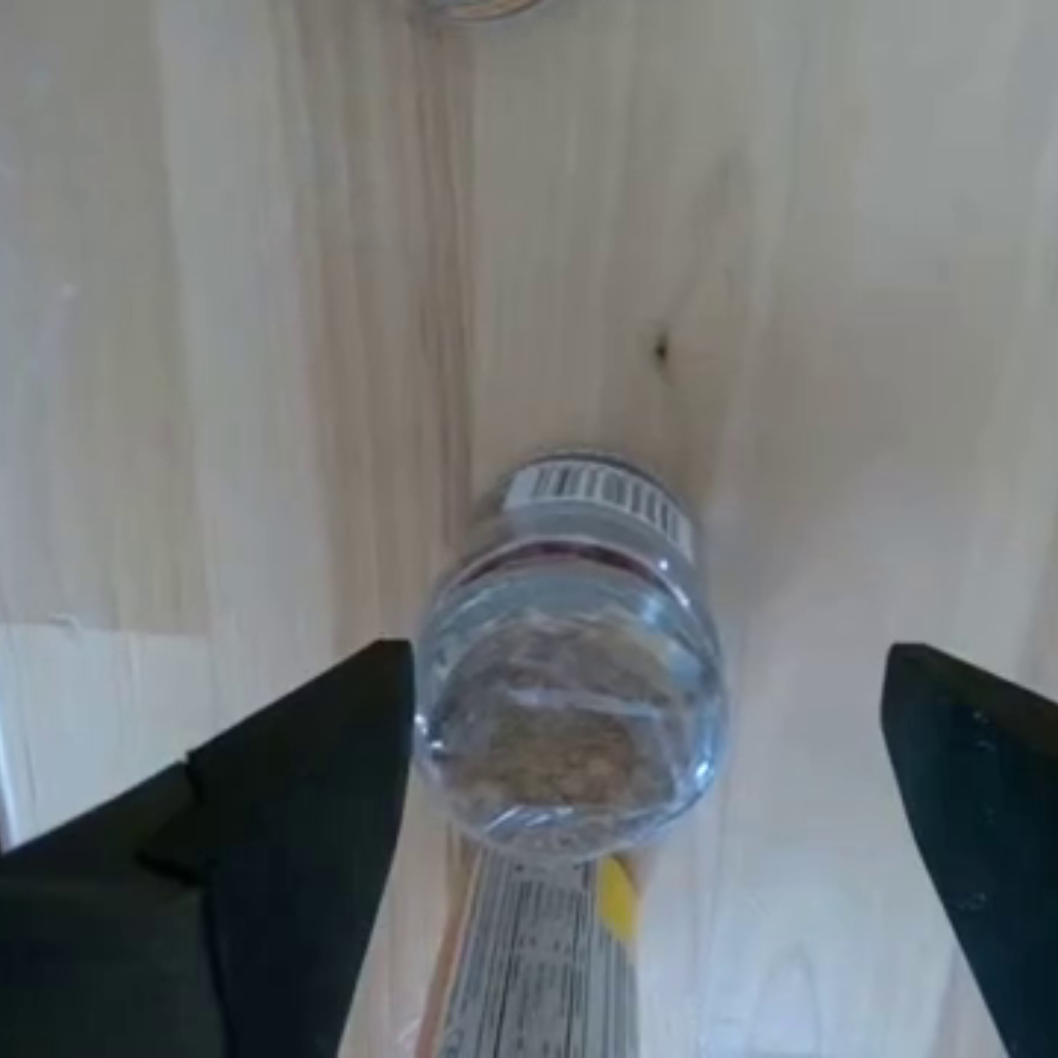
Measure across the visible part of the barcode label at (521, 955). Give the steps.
True size ≈ 2.9 cm
Edge pixels: (456, 955), (630, 955)
Size in pixels = 630 - 456 = 174 px
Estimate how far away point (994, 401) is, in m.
0.15
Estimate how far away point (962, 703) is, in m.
0.09
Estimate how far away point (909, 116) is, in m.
0.14
